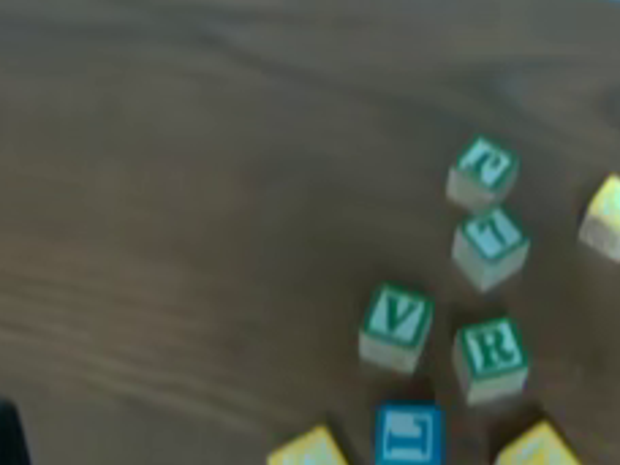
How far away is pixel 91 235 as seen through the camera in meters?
0.522

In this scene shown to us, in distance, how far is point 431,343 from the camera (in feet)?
1.565

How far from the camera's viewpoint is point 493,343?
0.443 meters

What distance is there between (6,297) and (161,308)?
82mm

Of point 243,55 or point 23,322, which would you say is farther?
point 243,55

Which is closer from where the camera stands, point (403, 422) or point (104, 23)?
point (403, 422)

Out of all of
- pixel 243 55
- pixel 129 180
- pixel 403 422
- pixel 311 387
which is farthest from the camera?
pixel 243 55

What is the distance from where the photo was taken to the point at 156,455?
457 mm

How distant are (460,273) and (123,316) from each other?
18.3cm

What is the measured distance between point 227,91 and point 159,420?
21.1 centimetres

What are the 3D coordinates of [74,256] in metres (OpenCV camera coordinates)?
(-0.127, 0.012, 0.515)

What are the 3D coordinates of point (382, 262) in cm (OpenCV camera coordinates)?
(4.2, 1.6, 50.4)

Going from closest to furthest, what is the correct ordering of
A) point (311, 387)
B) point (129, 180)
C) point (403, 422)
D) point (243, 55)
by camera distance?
point (403, 422) < point (311, 387) < point (129, 180) < point (243, 55)

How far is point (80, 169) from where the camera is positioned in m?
0.545

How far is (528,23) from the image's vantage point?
23.20 inches

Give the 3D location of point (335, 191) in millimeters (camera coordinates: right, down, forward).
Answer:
(17, -25, 528)

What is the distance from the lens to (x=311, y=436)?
425 mm

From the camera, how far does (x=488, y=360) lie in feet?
1.436

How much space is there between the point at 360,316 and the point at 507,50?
0.218m

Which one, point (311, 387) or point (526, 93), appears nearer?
point (311, 387)

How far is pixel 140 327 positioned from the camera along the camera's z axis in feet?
1.614

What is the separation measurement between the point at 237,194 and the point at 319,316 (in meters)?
0.093

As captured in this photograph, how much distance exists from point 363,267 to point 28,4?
30.2 centimetres
